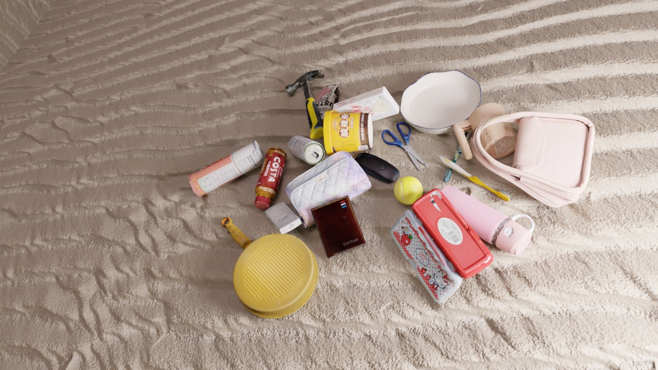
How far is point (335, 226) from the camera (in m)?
1.075
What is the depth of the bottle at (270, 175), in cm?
125.6
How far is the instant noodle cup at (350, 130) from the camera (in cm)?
122.2
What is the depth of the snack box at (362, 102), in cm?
124.2
